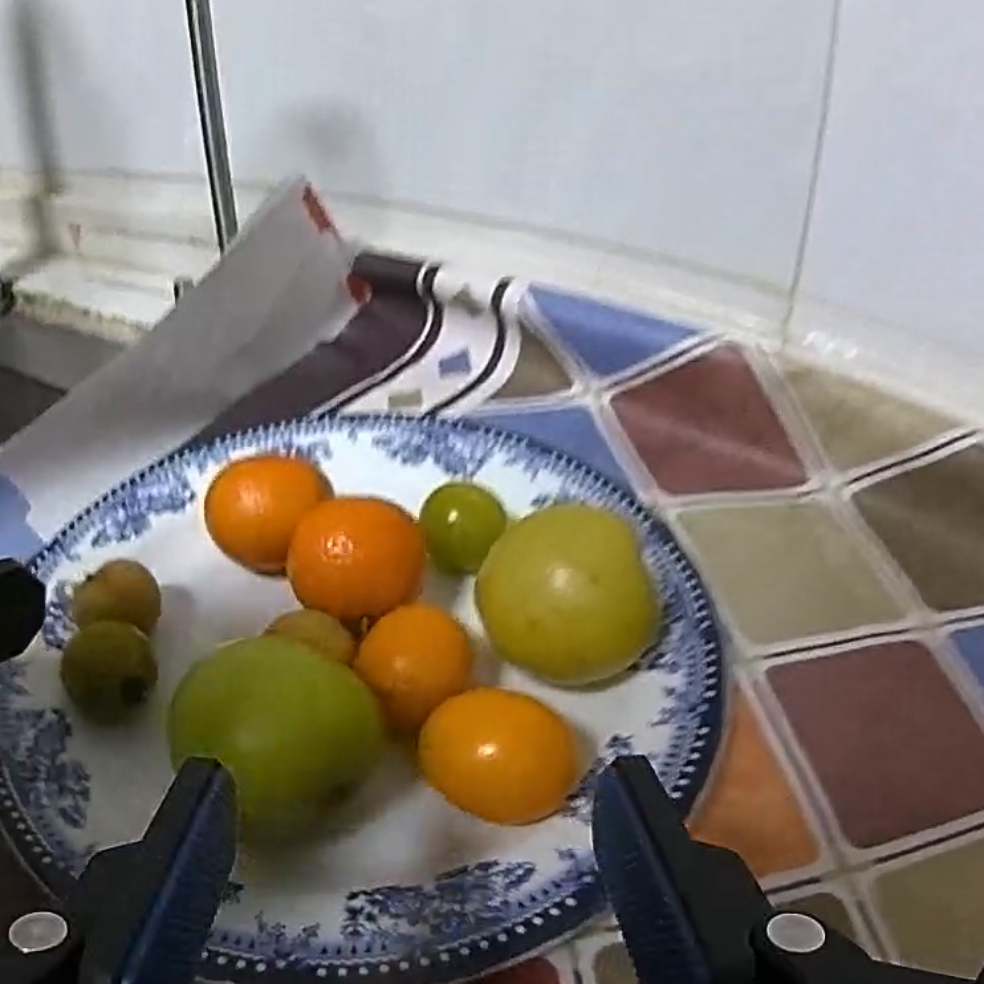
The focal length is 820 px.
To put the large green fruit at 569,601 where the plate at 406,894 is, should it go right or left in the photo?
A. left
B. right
A
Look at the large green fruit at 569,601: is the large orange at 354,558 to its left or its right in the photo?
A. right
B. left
B
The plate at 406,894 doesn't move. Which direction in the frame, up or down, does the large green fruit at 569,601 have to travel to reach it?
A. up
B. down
B
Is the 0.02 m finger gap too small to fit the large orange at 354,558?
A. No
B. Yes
B
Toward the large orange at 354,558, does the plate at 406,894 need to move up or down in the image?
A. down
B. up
B
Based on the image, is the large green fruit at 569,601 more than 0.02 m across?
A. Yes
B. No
A
